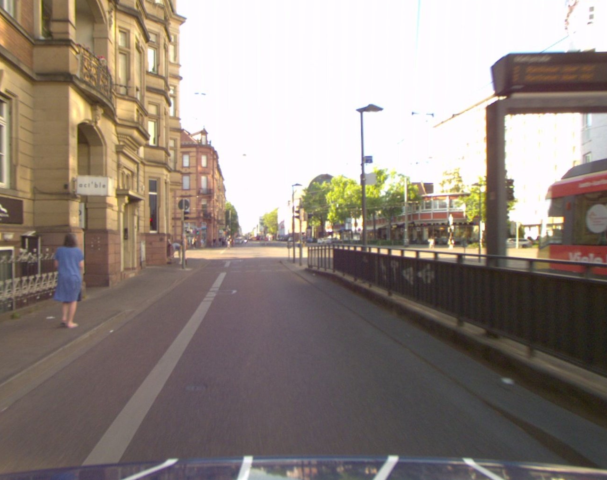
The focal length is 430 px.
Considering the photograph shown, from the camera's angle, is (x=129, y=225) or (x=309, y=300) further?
(x=129, y=225)

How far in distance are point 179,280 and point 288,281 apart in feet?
14.1

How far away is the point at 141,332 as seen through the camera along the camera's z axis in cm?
757

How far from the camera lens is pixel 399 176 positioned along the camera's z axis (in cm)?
7370

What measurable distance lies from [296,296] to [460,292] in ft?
21.5

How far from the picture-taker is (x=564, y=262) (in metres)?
12.1

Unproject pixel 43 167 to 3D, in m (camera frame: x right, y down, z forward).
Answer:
(-6.51, -1.79, 9.85)

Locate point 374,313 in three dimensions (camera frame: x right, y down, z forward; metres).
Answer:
(1.33, 1.48, 8.89)

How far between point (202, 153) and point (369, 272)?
62.6 meters

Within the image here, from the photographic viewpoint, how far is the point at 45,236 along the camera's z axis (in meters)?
9.82

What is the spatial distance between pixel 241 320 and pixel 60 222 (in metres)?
5.42

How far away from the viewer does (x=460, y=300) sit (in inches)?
223

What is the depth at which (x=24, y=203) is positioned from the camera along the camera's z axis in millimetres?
9481

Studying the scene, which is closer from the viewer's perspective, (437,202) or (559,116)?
(559,116)

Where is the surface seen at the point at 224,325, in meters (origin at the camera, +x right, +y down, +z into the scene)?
(-1.60, 1.65, 8.12)

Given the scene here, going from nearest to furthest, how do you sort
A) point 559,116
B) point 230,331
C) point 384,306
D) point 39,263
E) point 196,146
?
point 559,116 → point 230,331 → point 384,306 → point 39,263 → point 196,146

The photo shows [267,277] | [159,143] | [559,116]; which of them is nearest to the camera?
[559,116]

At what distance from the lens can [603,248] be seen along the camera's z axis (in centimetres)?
1081

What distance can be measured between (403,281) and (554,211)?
716cm

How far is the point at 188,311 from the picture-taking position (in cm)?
960

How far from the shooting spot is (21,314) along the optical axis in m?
9.13

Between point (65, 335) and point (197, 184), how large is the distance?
209 feet

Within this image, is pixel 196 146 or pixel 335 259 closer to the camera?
pixel 335 259
